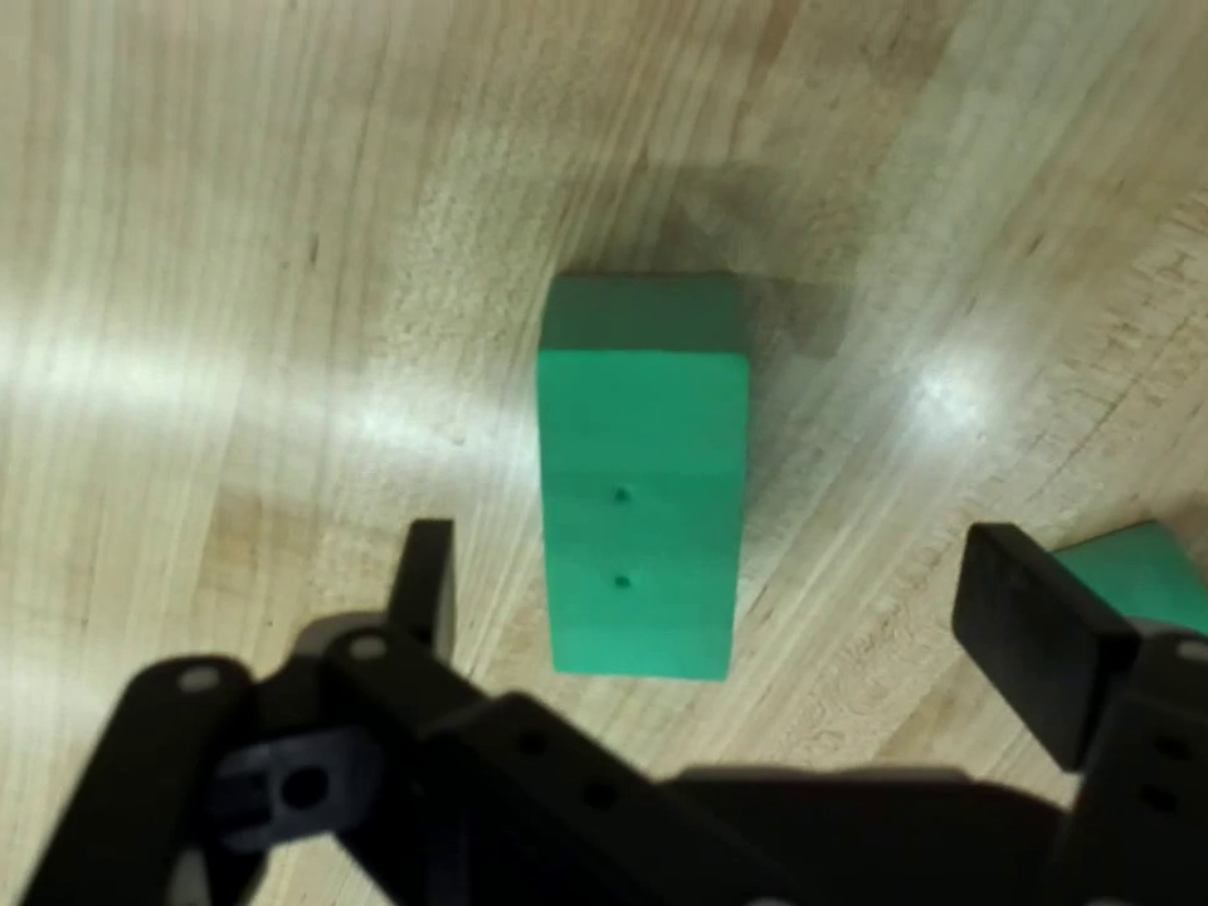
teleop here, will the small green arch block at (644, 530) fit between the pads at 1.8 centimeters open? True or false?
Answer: false
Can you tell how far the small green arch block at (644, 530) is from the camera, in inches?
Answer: Roughly 7 inches.
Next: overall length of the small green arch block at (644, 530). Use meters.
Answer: Around 0.08 meters, longest side.
